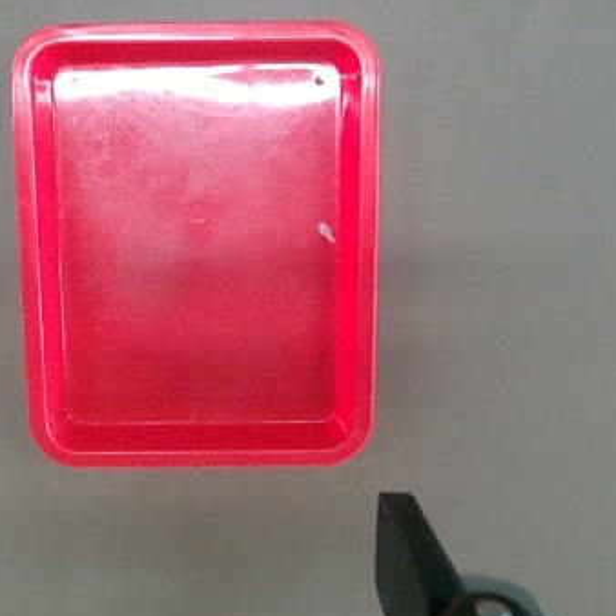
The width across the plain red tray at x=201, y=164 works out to 27 centimetres.
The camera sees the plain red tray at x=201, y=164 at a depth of 54 centimetres.
